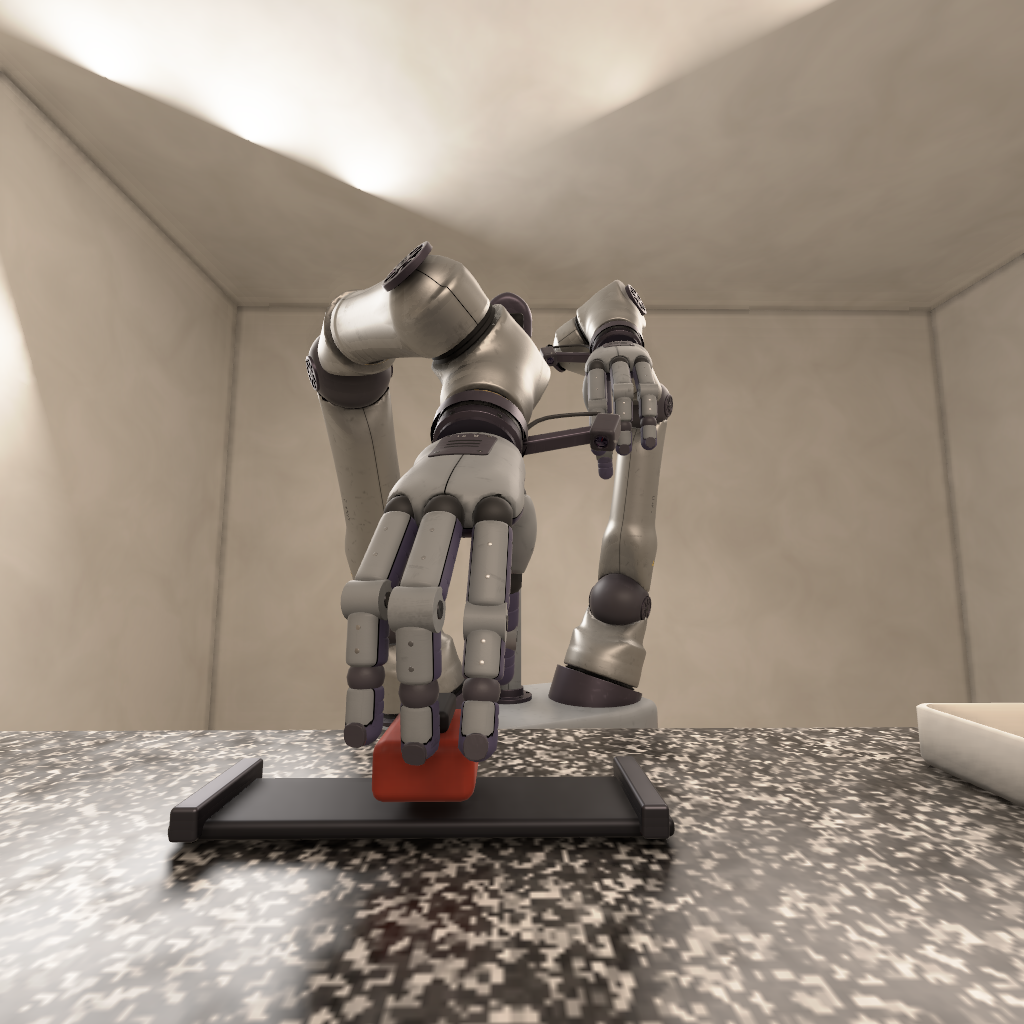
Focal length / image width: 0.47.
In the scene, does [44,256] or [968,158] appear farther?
[968,158]

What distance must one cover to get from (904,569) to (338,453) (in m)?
3.531

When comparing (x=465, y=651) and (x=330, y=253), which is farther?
(x=330, y=253)

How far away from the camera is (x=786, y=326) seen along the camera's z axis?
3.194m

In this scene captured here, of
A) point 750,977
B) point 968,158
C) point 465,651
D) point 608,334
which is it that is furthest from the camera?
point 968,158

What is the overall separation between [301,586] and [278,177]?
204.6 cm

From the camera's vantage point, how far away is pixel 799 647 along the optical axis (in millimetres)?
2955

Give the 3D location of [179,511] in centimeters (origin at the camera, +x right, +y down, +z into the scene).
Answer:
(-171.9, -0.3, 260.4)

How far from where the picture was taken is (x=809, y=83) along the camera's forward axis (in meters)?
1.725

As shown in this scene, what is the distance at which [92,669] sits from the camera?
6.747 feet

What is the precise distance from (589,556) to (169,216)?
2.726 meters

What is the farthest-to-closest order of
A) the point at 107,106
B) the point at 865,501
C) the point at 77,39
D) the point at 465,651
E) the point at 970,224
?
the point at 865,501
the point at 970,224
the point at 107,106
the point at 77,39
the point at 465,651

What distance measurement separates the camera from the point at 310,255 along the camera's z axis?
2658mm

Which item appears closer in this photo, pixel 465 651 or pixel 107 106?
pixel 465 651

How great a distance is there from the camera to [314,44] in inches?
62.86

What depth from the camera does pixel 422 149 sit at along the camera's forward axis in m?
1.993

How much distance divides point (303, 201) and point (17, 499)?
5.405 ft

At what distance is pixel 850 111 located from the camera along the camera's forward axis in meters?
1.830

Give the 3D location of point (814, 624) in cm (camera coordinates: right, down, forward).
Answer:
(178.5, 66.4, 297.2)

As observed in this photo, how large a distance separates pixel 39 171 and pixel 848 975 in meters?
2.816

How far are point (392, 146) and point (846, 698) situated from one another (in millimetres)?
3612

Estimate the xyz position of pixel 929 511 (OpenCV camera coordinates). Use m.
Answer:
(2.539, -0.003, 3.063)

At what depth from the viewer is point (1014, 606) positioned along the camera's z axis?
2.686 m
